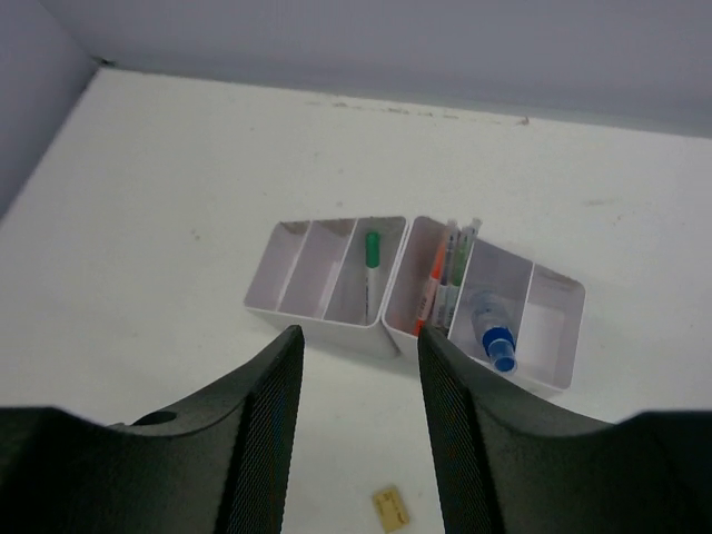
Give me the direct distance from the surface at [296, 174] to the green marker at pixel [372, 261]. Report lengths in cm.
~21.6 cm
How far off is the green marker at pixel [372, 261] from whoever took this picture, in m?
~0.385 m
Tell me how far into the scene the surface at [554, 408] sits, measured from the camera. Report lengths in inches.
~3.2 in
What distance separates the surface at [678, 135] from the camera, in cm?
~48.1 cm
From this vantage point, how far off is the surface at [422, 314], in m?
~0.371 m
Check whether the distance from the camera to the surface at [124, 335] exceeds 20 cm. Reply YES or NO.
YES
